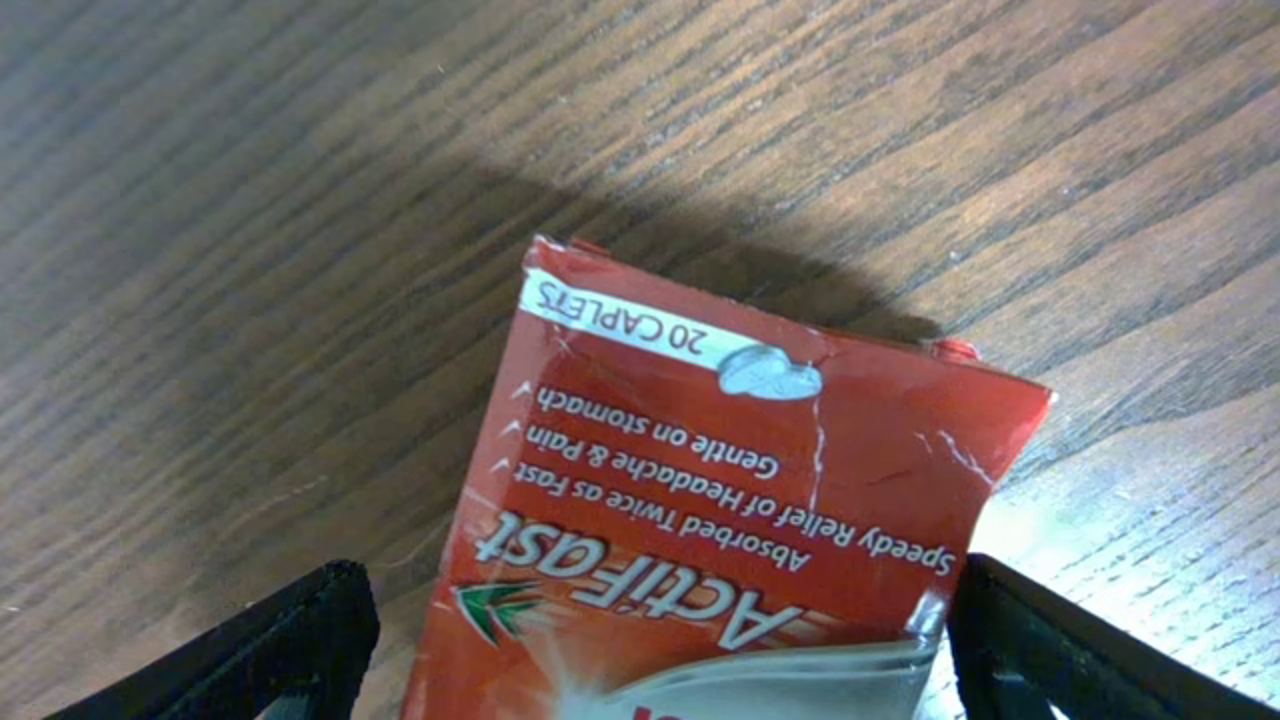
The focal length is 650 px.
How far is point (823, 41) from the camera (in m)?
0.115
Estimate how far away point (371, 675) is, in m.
0.123
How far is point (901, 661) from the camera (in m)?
0.081
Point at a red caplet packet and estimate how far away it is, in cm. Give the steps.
Location: (741, 499)
Opposite edges: (469, 474), (950, 603)
Apparent size = √((950 - 469)² + (603 - 474)²) = 498 px
Actual size ≈ 6.4 cm
Distance from the camera = focal length · actual size / apparent size = 650 · 6.4 / 498 = 8.4 cm
